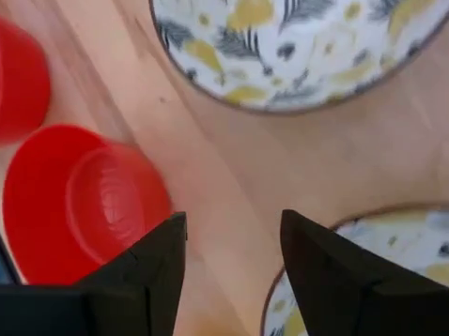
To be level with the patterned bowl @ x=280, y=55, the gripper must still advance 7 cm.
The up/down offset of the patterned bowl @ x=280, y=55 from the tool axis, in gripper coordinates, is 6 cm up.
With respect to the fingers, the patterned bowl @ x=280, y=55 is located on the right.
